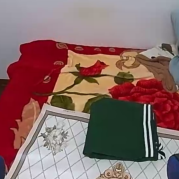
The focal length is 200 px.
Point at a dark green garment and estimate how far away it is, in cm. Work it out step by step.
Pixel: (120, 131)
Endpoints: (87, 126), (157, 134)
Span in pixels = sqrt((157 - 87)^2 + (134 - 126)^2) = 70 px
Real span ≈ 31.2 cm
Distance = focal length * real span / span in pixels = 200 * 31.2 / 70 = 89.1 cm
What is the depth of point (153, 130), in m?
0.838
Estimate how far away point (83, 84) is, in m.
1.110
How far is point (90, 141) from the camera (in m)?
0.815
